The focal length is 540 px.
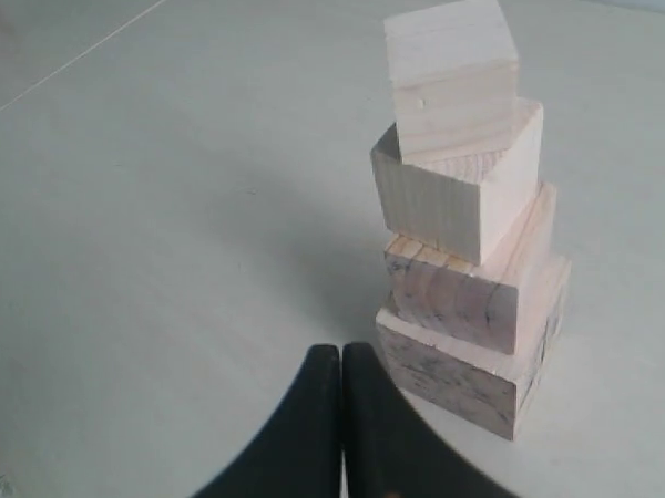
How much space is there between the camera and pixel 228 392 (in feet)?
1.256

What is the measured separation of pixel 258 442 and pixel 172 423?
327mm

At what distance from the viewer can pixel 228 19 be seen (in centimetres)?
72.3

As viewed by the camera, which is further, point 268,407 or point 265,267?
point 265,267

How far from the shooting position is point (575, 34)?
537 mm

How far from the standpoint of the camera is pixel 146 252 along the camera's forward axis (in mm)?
488

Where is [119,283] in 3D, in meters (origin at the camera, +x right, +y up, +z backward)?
(-0.183, -0.030, -0.472)

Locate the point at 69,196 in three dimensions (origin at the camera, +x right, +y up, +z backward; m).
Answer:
(-0.270, 0.054, -0.563)

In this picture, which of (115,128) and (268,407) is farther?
(115,128)

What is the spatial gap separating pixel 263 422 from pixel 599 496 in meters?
0.199

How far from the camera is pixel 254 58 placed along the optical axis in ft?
2.133

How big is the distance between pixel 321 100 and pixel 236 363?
0.988 feet

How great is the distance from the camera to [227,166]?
53.7 centimetres

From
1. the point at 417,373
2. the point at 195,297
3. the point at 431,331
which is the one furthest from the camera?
the point at 195,297

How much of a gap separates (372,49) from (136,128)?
0.915 ft

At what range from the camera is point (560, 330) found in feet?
1.160

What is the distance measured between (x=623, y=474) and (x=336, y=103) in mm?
406

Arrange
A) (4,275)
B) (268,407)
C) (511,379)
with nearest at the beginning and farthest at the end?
1. (511,379)
2. (268,407)
3. (4,275)

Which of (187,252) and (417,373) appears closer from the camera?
(417,373)

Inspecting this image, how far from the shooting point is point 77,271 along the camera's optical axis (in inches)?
19.38

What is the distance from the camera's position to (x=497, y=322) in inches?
9.89

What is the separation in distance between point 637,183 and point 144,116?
503 millimetres

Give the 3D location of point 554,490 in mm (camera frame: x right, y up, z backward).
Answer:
(119, -130, -300)
